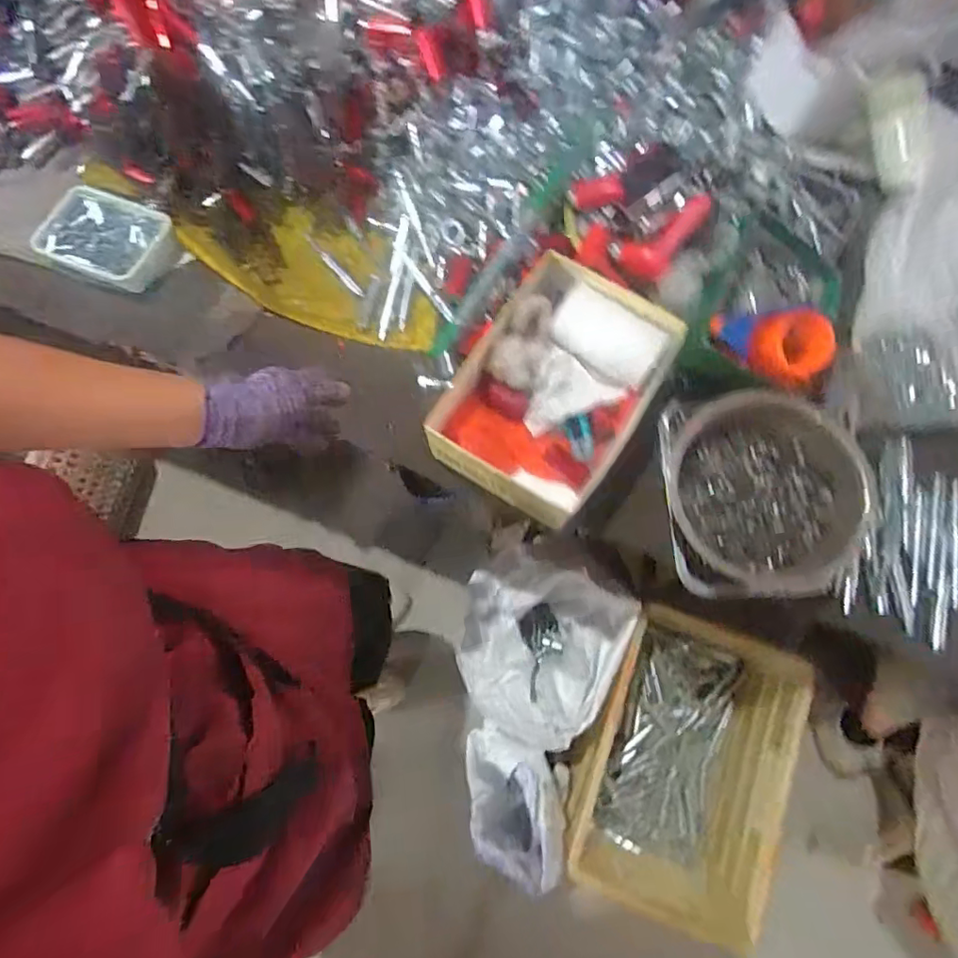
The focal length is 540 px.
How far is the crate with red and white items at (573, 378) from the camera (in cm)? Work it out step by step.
Edges: (618, 285), (489, 493)
Physical size ≈ 31.5 cm
Size in the image = √((618 − 489)² + (493 − 285)²) = 245 px
Depth = focal length × physical size / size in the image = 540 × 31.5 / 245 = 69.4 cm
